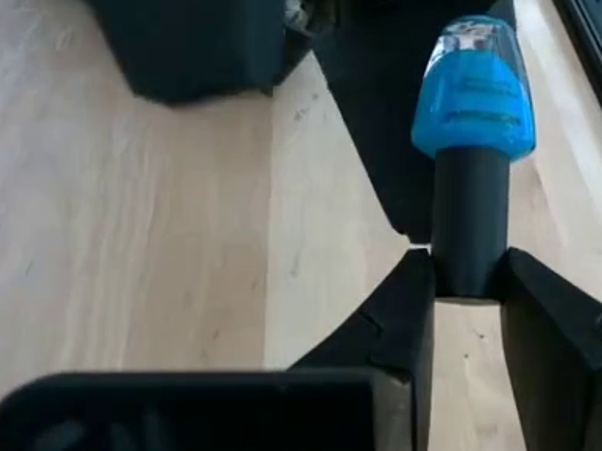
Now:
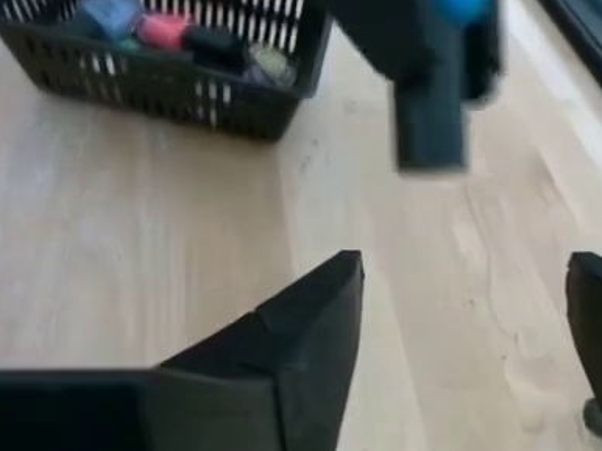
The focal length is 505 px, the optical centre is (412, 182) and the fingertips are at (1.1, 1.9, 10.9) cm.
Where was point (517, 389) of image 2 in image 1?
[475, 389]
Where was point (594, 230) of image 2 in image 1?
[574, 244]
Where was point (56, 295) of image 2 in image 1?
[3, 196]
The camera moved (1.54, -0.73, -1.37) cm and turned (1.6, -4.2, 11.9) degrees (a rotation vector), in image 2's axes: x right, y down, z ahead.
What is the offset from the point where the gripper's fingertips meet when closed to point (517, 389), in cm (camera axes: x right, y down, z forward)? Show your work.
In image 1: (475, 389)
Lens distortion: small
Corrected for the turn = (475, 389) rotated by (-1.6, 4.2, -11.9) degrees = (558, 387)
Shift in x = 558 − 517 = 41 px
Pixels from centre = 558 − 412 = 146 px
Depth = (focal length × move right − pixels from centre × move ahead) ÷ shift = (505 × 1.54 − 146 × (-1.37)) ÷ 41 = (777.7 − (-200.02)) ÷ 41 = 977.72 ÷ 41 = 23.8 cm
Right of the camera = (x − centre x) × depth ÷ focal length = (517 − 412) × 23.8 ÷ 505 = 4.9 cm
Down from the camera = (y − centre y) × depth ÷ focal length = (389 − 182) × 23.8 ÷ 505 = 9.8 cm
From the fingertips = (right, down, depth) − fingertips = (4.9, 9.8, 23.8) − (1.1, 1.9, 10.9) = (3.8, 7.9, 12.9) cm
Between the fingers? no
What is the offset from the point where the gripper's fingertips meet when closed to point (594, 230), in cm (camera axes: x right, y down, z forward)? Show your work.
In image 1: (574, 244)
Lens distortion: small
Corrected for the turn = (574, 244) rotated by (-1.6, 4.2, -11.9) degrees = (627, 220)
Shift in x = 627 − 594 = 33 px
Pixels from centre = 627 − 412 = 215 px
Depth = (focal length × move right − pixels from centre × move ahead) ÷ shift = (505 × 1.54 − 215 × (-1.37)) ÷ 33 = (777.7 − (-294.55)) ÷ 33 = 1072.25 ÷ 33 = 32.5 cm
Right of the camera = (x − centre x) × depth ÷ focal length = (594 − 412) × 32.5 ÷ 505 = 11.7 cm
Down from the camera = (y − centre y) × depth ÷ focal length = (230 − 182) × 32.5 ÷ 505 = 3.1 cm
From the fingertips = (right, down, depth) − fingertips = (11.7, 3.1, 32.5) − (1.1, 1.9, 10.9) = (10.6, 1.2, 21.6) cm
Between the fingers? no
